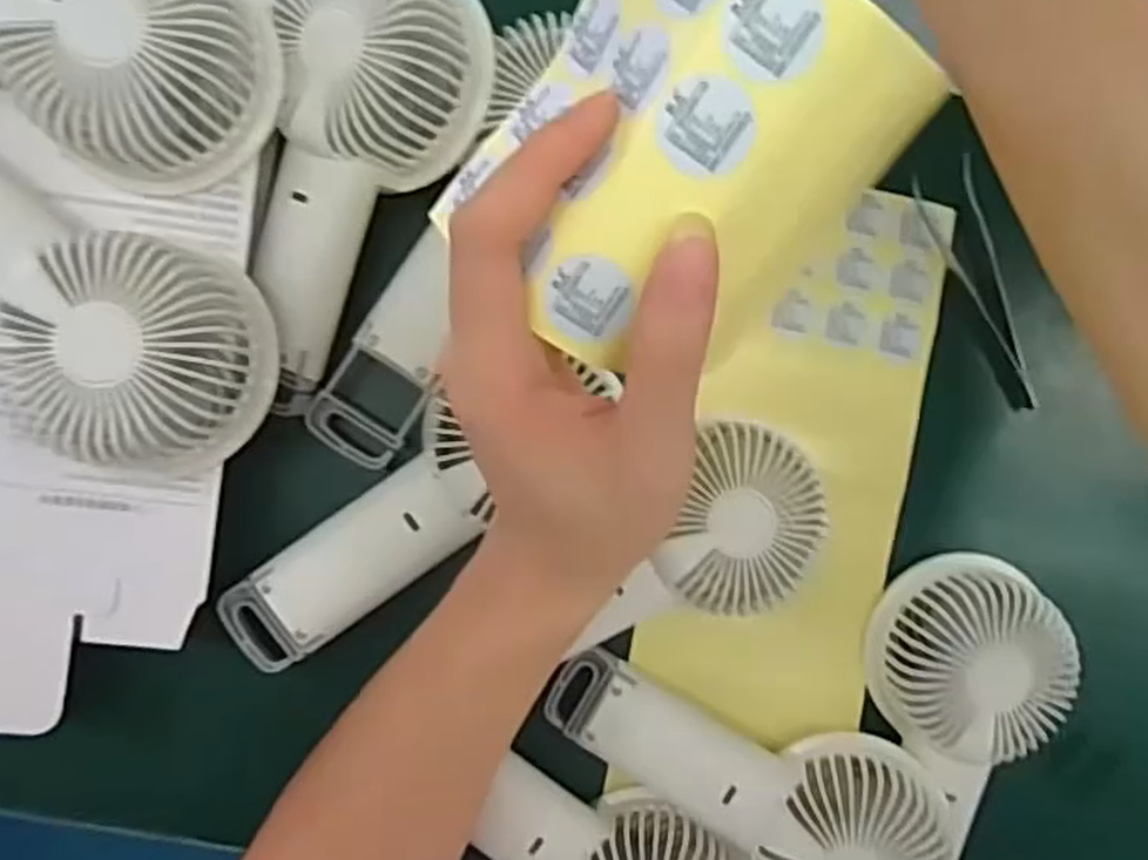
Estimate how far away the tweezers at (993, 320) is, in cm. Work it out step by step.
Edge pixels: (963, 155), (1034, 410)
Physical size across the line of sight: about 12.3 cm
Size in the image = sqrt((1034 - 963)^2 + (410 - 155)^2) = 265 px
Focal length: about 910 px
Distance from the camera = focal length * physical size / size in the image = 910 * 12.3 / 265 = 42.2 cm
